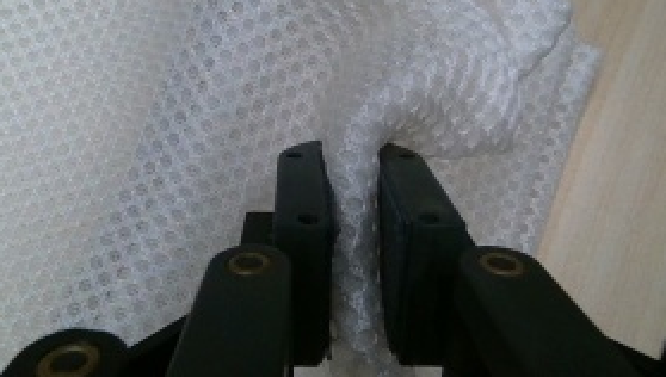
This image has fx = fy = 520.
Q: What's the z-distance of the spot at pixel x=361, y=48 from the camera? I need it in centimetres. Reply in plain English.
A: Its depth is about 11.6 cm.
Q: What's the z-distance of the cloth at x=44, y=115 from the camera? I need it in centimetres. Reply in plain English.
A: Its depth is about 14.3 cm.
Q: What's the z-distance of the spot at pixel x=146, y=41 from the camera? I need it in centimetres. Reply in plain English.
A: Its depth is about 13.9 cm.
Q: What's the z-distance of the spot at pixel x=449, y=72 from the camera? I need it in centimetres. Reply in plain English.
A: Its depth is about 10.6 cm.
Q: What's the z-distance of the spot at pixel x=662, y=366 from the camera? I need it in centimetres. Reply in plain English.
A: Its depth is about 6.2 cm.
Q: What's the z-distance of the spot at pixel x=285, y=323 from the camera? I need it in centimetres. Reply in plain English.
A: Its depth is about 6.3 cm.
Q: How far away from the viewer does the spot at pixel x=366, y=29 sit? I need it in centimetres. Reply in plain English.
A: 11.8 cm from the camera.
